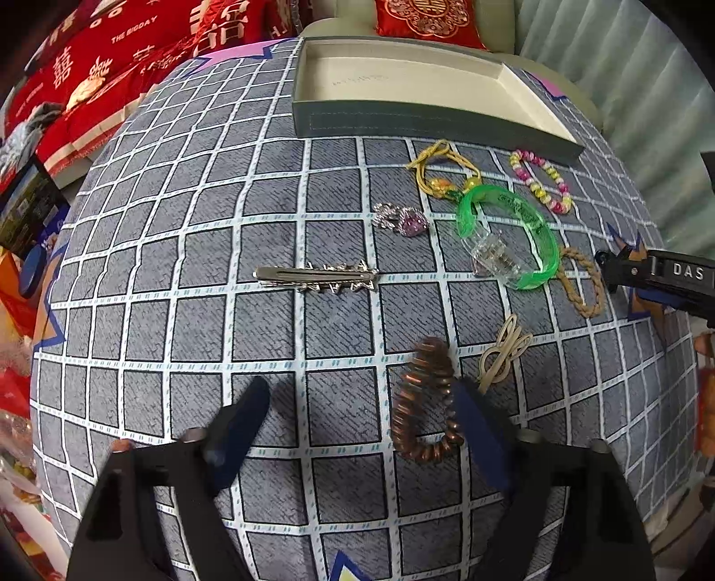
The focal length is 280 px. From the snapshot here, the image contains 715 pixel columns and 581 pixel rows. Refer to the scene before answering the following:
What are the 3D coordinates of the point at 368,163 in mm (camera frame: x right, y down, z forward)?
(6, -100, 176)

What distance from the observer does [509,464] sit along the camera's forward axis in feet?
0.202

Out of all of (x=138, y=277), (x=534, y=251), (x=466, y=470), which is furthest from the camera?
(x=534, y=251)

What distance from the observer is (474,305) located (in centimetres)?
14.5

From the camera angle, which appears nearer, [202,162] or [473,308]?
[473,308]

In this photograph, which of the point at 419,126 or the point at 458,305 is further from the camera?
the point at 419,126

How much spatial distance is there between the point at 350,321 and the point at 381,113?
6.06 inches

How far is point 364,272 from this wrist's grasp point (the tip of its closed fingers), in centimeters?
5.4

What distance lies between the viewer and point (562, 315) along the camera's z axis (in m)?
0.149

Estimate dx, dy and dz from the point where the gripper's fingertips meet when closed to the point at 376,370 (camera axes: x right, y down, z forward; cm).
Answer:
(0.8, -0.3, 0.0)

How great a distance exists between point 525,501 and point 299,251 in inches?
5.86

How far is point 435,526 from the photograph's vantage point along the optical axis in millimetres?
104

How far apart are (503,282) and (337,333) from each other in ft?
0.325

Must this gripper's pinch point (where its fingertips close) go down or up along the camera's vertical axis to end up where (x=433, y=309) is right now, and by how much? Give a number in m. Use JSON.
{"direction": "up", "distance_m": 0.033}

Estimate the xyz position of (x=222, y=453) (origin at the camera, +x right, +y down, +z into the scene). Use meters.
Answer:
(-0.040, 0.043, 0.065)

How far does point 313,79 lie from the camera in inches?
8.50

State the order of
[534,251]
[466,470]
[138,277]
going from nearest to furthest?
[466,470] < [138,277] < [534,251]

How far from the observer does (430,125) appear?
180mm

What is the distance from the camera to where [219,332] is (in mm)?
131

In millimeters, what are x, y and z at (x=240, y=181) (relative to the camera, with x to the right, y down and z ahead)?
(-83, -86, 164)

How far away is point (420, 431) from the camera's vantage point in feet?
0.400

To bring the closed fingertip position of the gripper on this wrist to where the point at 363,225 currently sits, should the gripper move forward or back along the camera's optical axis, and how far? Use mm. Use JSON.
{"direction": "forward", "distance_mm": 26}

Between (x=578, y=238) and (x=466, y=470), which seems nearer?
(x=466, y=470)

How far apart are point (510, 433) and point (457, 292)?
0.090m

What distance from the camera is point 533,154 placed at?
0.642 feet

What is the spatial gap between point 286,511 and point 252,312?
104 millimetres

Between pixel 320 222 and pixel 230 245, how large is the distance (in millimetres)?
56
